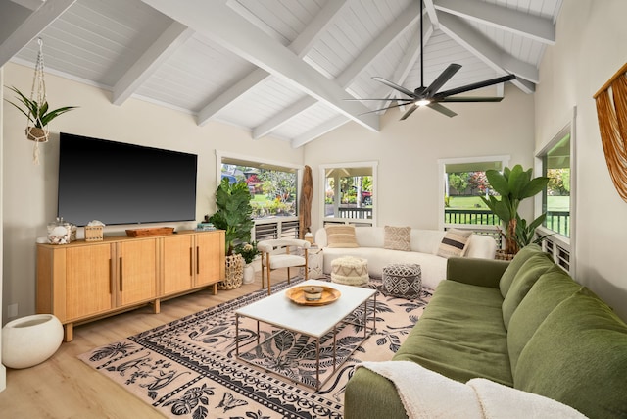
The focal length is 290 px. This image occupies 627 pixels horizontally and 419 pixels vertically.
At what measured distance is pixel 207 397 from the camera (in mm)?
1915

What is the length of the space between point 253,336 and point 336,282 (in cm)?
166

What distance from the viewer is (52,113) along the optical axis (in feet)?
7.78

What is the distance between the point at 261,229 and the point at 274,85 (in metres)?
2.60

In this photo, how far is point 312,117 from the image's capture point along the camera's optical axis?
5.60 meters

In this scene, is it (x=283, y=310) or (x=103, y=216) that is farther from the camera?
(x=103, y=216)

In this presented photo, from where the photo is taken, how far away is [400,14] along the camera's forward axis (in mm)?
3520

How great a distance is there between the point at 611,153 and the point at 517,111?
3635 mm

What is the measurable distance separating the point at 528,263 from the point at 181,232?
3.74 metres

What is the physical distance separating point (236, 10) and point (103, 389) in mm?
3283

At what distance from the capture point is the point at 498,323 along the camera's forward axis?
2004mm

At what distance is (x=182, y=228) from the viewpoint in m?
4.12

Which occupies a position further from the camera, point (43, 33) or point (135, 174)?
point (135, 174)

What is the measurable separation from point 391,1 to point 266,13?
142cm

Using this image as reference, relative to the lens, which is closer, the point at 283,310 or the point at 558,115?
the point at 283,310

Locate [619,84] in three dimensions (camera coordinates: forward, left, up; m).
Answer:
(1.42, -1.49, 0.60)

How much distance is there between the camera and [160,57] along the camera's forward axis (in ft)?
9.53

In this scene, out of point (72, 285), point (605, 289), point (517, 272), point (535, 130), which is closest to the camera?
point (605, 289)

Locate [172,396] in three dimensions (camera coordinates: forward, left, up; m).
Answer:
(1.92, 0.92, -1.23)

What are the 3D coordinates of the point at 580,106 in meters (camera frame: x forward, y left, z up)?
(2.17, -1.98, 0.76)

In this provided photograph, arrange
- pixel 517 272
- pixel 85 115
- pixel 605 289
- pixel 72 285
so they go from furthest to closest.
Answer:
pixel 85 115 > pixel 72 285 > pixel 517 272 > pixel 605 289

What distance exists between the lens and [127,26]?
9.04ft

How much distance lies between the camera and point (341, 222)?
6.40 meters
